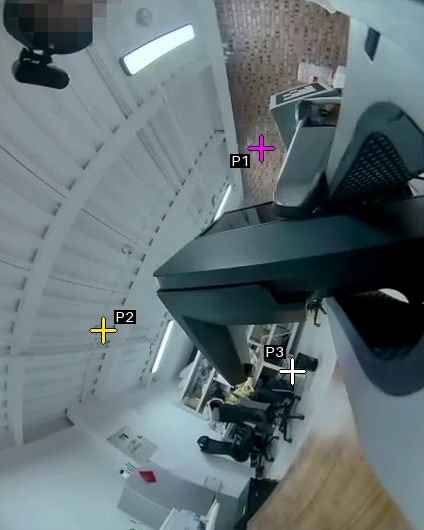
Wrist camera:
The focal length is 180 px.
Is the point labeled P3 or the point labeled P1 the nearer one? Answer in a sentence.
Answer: I'd say the point labeled P3.
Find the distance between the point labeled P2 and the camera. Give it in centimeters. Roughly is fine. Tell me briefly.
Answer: Maybe 221cm.
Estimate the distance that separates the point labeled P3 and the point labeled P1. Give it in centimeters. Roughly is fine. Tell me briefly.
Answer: 374cm
